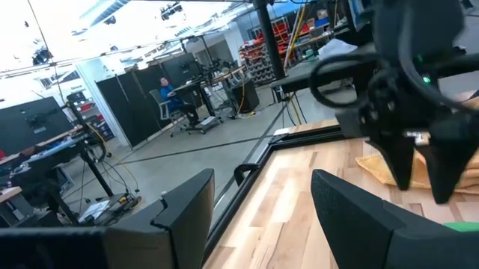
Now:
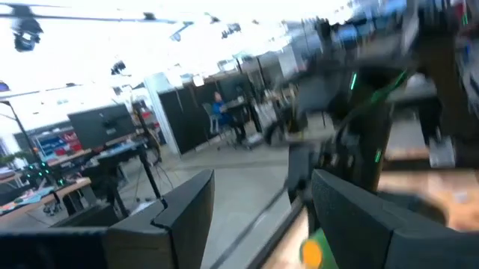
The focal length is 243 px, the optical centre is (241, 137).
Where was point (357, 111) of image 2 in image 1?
moved
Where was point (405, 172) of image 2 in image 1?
[347, 138]
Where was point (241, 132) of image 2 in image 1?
[193, 116]
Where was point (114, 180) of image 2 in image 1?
[54, 184]
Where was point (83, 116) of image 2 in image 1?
[1, 115]
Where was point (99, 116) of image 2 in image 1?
[22, 114]
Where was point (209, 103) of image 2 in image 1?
[156, 88]
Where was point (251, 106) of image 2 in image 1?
[201, 88]
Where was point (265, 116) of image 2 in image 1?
[216, 97]
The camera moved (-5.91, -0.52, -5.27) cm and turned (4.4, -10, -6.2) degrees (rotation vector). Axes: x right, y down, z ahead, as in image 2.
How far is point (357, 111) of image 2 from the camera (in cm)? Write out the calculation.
Match in image 1: it moved, so can't triangulate
Depth ~ 24.7 cm
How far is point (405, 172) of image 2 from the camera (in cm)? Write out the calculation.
Match in image 1: (347, 138)
Lens distortion: small
Without the rotation = (347, 138) rotated by (-4.4, 10, 6.2) degrees = (401, 173)
Parallax in x = 401 - 405 = -4 px, too small to triangulate
Depth ~ 112.0 cm
